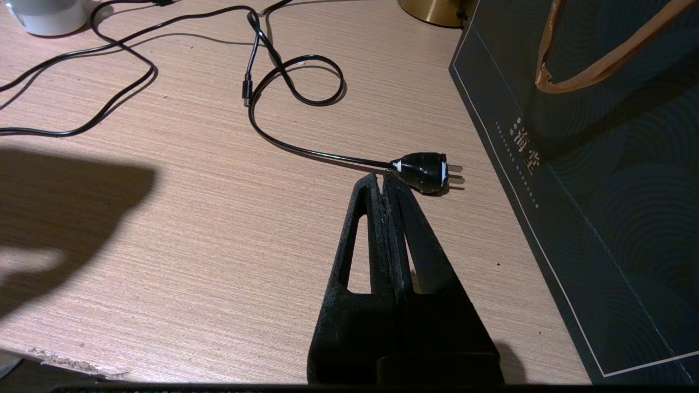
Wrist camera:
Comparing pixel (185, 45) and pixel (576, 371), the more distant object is pixel (185, 45).
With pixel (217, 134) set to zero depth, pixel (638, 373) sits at -11 centimeters.
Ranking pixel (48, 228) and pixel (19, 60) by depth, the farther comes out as pixel (19, 60).
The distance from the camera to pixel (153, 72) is 34 centimeters.
